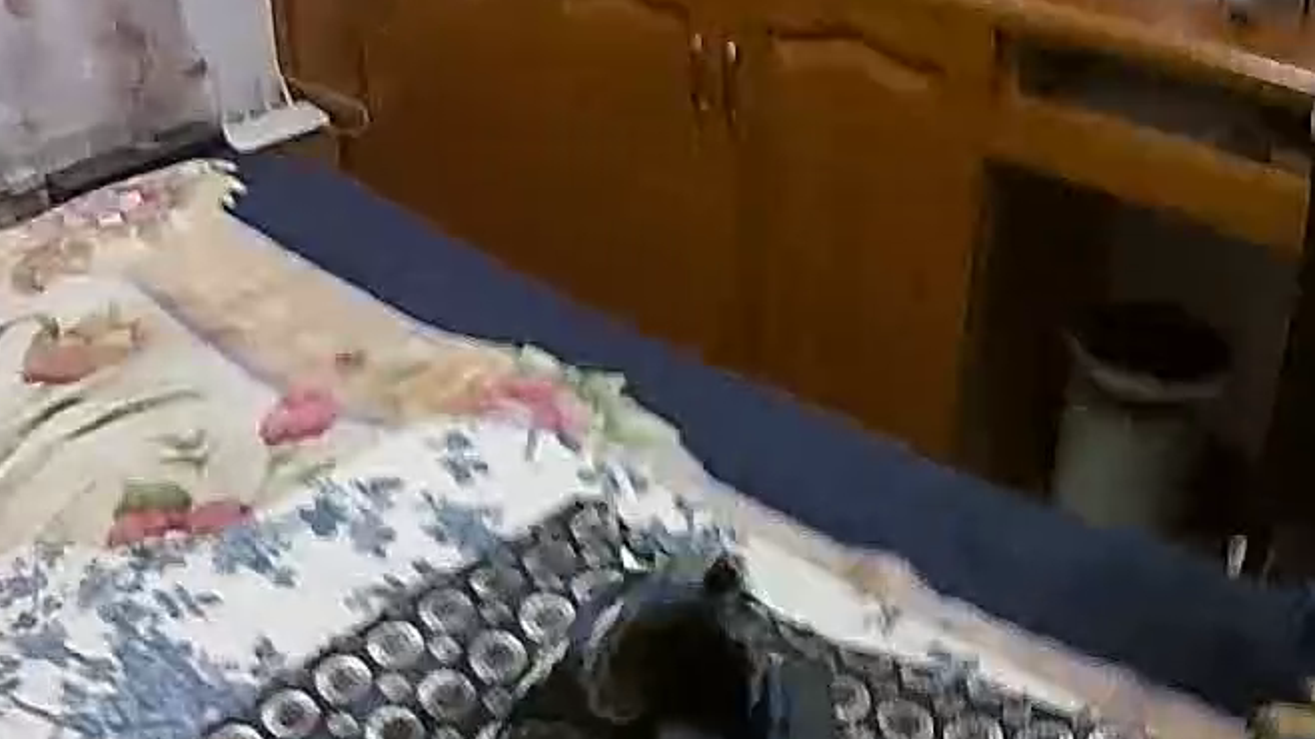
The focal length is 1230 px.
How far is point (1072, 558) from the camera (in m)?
0.868
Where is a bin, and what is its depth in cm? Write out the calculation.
Location: (1140, 404)
Edge pixels: (1066, 399), (1205, 430)
Span in pixels = sqrt((1205 - 1066)^2 + (430 - 399)^2) = 142 px
True span: about 19.2 cm
Distance from the camera = focal length * true span / span in pixels = 1230 * 19.2 / 142 = 166.3 cm
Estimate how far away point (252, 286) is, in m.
1.196
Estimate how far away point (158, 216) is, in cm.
132.9
